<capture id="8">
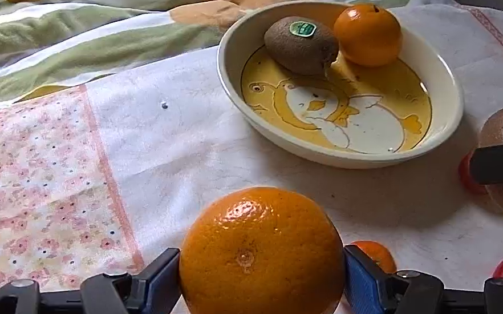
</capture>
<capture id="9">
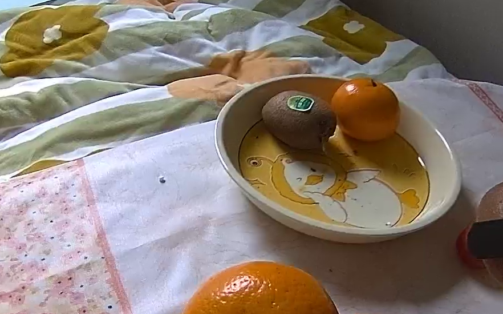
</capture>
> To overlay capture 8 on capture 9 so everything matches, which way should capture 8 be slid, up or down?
Down
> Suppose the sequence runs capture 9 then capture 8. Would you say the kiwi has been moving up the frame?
Yes
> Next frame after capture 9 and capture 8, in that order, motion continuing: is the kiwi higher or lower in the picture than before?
Higher
